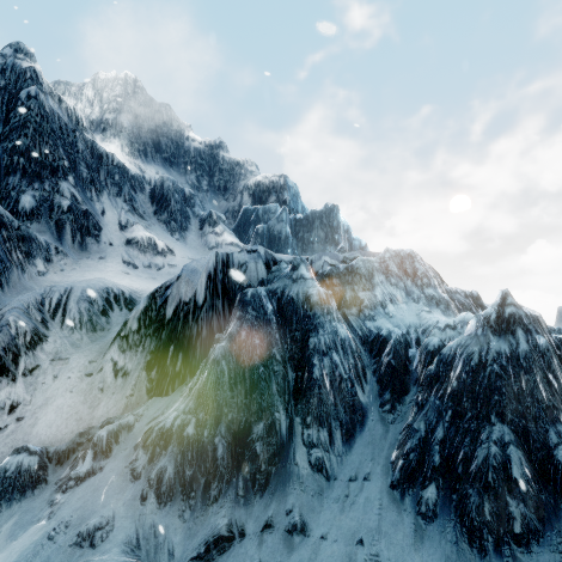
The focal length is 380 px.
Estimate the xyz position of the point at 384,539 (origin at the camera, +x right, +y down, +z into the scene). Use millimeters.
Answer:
(1076, 2691, 3698)

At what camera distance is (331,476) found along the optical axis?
15.4 ft

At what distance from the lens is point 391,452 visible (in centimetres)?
470

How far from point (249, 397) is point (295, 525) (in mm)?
1887

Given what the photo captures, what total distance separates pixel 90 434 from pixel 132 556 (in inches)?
105

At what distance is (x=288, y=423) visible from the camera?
526 centimetres

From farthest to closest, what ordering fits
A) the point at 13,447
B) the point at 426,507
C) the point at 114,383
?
the point at 114,383, the point at 13,447, the point at 426,507

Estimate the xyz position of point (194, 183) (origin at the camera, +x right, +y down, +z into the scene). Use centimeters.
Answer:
(-697, -775, 3226)

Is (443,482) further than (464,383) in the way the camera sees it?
No

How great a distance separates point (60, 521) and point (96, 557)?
2.99ft

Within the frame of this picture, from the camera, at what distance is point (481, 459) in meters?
3.90

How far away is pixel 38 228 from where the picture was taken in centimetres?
1543

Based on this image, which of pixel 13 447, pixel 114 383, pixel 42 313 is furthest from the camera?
pixel 42 313

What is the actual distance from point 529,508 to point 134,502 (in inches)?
175

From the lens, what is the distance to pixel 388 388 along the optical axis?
18.5 ft

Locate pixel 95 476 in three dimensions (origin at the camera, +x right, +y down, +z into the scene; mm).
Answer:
(-2520, 2670, 5073)

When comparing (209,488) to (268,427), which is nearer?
(209,488)

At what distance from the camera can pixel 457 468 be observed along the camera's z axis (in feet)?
13.2

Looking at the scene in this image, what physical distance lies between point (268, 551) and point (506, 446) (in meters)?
2.82

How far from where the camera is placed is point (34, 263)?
41.0ft

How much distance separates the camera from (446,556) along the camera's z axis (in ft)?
11.2

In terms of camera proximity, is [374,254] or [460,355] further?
[374,254]

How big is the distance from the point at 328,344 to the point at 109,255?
43.5 ft
